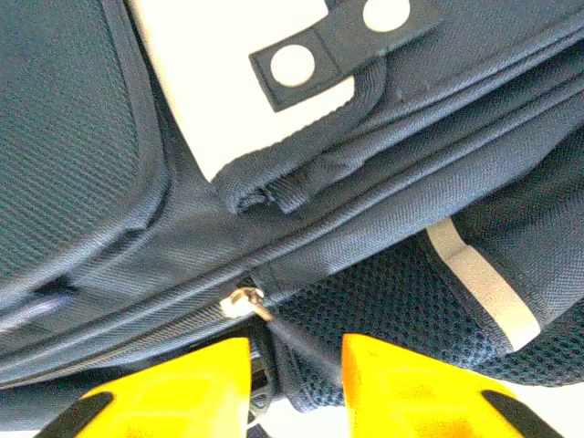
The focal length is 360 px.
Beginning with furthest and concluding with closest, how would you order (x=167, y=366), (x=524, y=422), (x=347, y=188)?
(x=347, y=188) > (x=167, y=366) > (x=524, y=422)

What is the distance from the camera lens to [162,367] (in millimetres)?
74

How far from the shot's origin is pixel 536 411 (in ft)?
0.548

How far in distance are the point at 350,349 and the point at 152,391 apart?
0.142ft

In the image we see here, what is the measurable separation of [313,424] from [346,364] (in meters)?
0.129

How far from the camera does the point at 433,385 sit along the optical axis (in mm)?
70

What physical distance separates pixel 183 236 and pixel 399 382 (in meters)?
0.082

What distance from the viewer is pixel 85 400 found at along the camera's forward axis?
63 mm

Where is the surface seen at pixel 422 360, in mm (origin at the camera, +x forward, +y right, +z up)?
(75, 27, -30)

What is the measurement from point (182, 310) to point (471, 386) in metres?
0.097

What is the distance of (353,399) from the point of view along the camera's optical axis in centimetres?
8.0

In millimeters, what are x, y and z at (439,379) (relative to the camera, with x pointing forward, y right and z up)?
(69, 29, -31)

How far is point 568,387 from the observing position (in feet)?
0.536

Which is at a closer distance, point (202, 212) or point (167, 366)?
point (167, 366)

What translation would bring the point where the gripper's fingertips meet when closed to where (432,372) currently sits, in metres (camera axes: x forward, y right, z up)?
(-0.023, 0.027, 0.005)

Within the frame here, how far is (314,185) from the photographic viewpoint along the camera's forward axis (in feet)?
0.357

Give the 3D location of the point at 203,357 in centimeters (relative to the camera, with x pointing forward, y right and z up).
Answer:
(7.9, -2.0, -3.1)

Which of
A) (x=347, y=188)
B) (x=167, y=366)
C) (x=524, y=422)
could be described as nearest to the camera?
(x=524, y=422)

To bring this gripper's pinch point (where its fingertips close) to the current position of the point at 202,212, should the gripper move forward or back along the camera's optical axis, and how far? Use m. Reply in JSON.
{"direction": "forward", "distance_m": 0.026}

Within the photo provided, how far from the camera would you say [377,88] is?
0.104 meters

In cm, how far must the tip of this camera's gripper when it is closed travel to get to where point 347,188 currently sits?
5.2

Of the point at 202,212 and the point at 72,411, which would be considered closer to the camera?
the point at 72,411

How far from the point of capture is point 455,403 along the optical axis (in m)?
0.060

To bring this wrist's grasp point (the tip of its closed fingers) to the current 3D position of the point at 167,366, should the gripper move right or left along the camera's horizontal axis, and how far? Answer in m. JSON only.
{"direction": "left", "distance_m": 0.028}

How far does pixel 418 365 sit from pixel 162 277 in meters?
0.088

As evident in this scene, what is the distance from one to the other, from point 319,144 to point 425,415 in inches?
2.88
